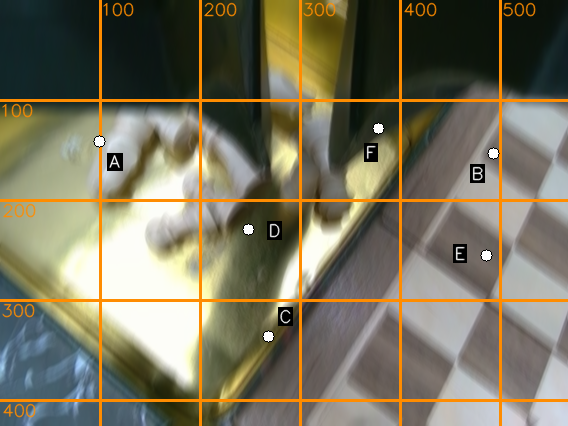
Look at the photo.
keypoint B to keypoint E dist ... 53 mm
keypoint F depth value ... 98 mm
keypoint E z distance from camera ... 159 mm
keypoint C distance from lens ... 152 mm
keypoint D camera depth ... 169 mm
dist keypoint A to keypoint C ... 114 mm
